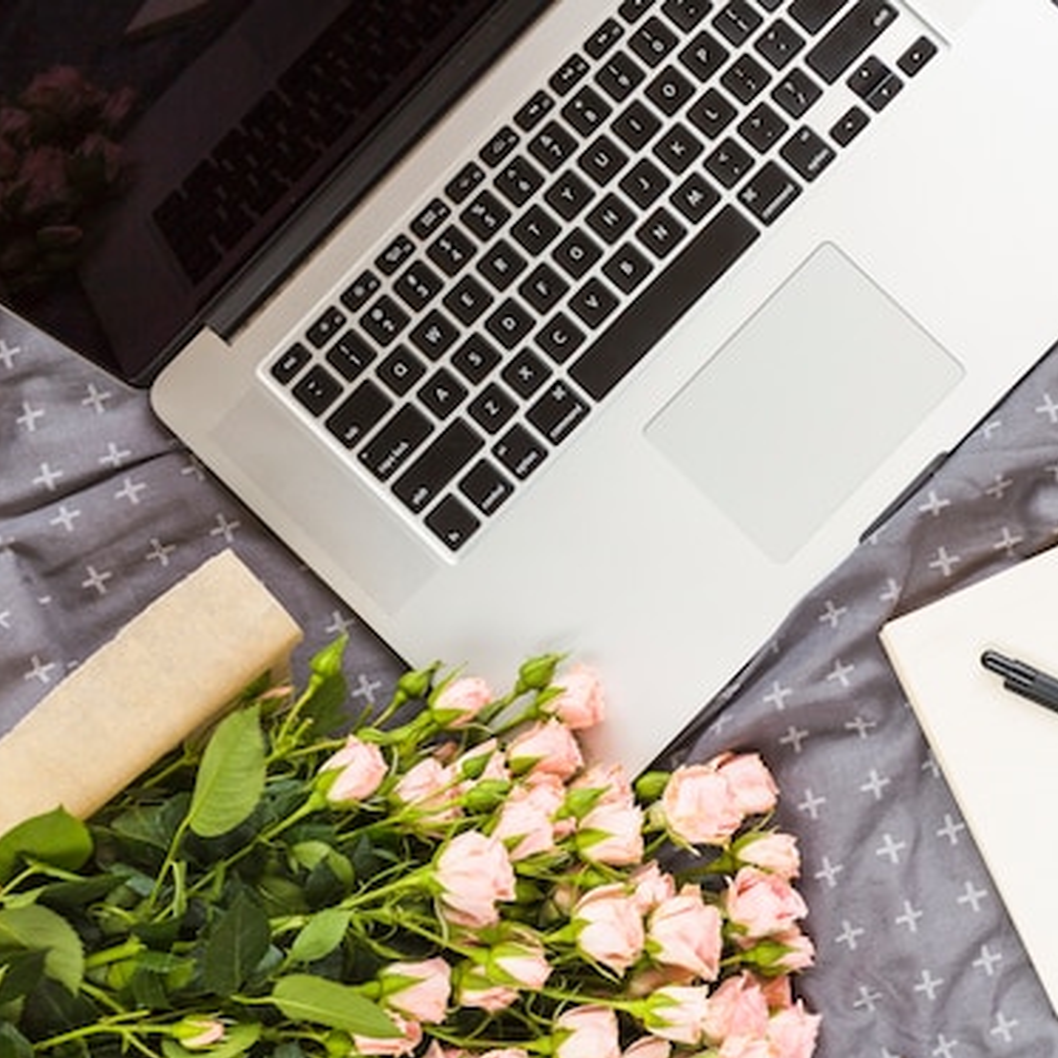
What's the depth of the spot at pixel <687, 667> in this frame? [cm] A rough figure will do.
113cm

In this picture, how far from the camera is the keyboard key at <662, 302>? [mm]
1115mm

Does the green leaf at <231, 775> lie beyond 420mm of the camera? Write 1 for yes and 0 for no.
1

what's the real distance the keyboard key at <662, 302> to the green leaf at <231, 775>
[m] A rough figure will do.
0.26m

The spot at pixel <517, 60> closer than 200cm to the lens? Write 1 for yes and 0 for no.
1

